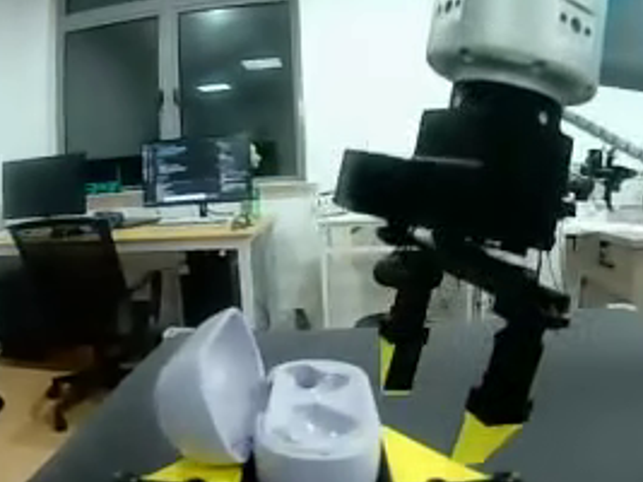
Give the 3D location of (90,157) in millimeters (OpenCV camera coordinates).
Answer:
(-1507, -544, 3040)

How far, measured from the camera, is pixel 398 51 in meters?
2.70

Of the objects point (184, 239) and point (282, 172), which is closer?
point (184, 239)

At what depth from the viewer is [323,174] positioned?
9.219ft

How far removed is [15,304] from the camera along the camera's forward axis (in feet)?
8.43

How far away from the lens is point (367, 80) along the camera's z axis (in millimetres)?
2731

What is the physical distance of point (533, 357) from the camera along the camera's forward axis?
0.21m

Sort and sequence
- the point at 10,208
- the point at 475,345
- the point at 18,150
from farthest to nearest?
the point at 18,150, the point at 10,208, the point at 475,345

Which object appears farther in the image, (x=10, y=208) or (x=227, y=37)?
(x=227, y=37)

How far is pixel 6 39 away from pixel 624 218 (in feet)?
11.29

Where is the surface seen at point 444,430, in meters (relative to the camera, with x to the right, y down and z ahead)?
(0.104, 0.159, 0.397)

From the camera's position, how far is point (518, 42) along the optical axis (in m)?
0.21

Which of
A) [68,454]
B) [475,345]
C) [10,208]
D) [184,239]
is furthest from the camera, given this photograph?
[10,208]

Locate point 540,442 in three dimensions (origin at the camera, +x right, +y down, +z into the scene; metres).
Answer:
(0.177, 0.161, 0.358)

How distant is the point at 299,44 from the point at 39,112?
70.31 inches

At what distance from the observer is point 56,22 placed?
2.88 meters

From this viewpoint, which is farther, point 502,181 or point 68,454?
point 68,454

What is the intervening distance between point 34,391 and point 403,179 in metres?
2.50

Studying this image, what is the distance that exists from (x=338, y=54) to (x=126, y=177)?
1511 millimetres

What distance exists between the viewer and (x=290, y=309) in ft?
9.02

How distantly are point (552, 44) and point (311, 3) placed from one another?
9.238ft

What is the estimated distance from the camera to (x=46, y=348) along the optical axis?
2.62 meters

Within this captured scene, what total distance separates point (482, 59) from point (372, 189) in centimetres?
8.2
